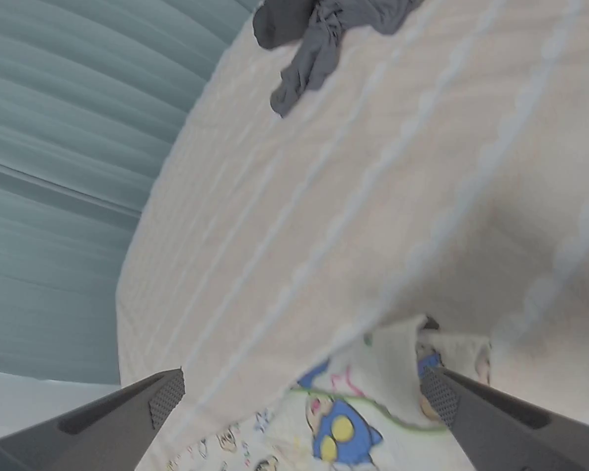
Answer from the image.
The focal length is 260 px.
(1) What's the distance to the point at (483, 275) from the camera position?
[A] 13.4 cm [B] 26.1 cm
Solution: A
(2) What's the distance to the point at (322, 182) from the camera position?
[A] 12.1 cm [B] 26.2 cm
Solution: B
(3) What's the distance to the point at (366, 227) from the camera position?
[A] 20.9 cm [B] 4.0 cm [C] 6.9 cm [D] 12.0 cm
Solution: A
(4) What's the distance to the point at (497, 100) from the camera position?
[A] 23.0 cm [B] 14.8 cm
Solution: B
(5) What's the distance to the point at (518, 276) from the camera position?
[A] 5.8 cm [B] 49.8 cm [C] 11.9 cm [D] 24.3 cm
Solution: C
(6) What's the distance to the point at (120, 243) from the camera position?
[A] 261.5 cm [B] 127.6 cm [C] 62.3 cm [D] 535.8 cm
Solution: B
